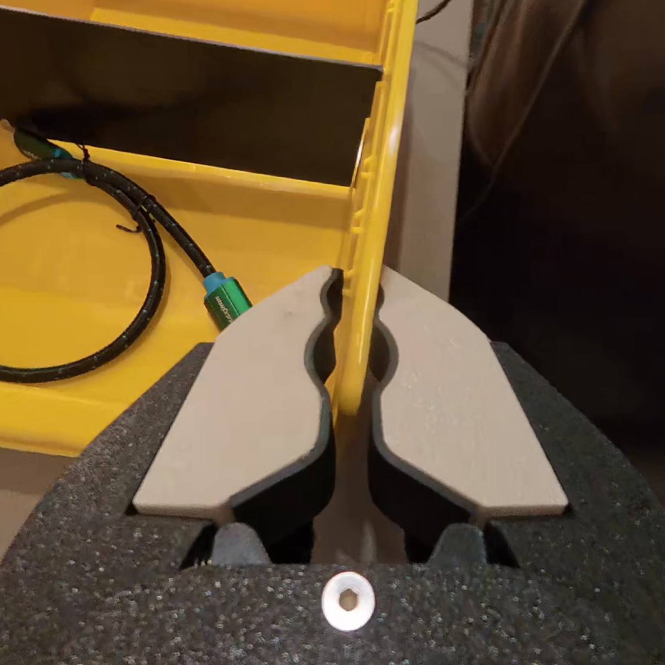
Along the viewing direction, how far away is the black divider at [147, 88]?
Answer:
186 mm
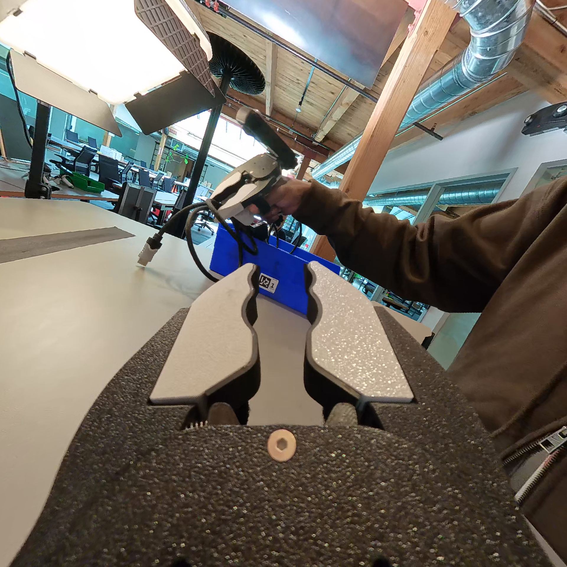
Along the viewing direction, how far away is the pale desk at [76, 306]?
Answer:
238 mm
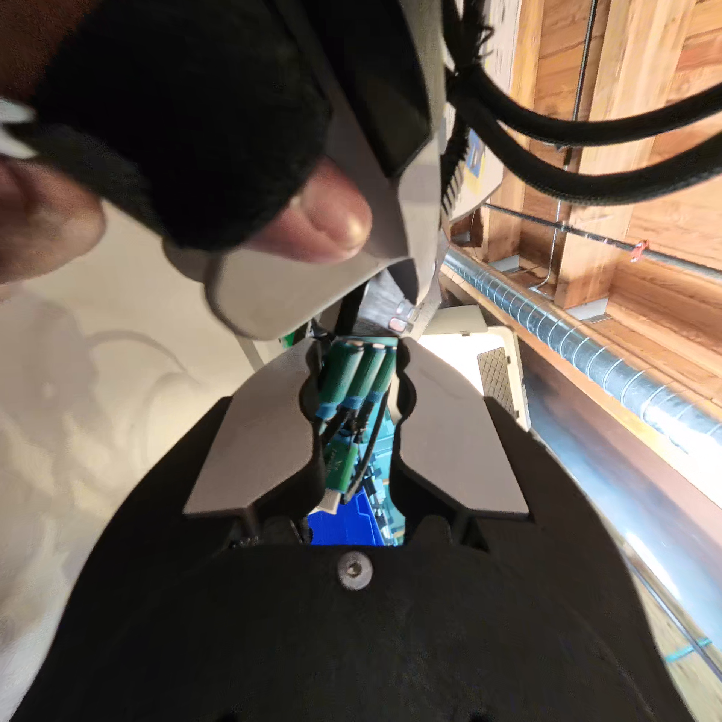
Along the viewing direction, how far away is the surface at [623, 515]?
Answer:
1715 mm
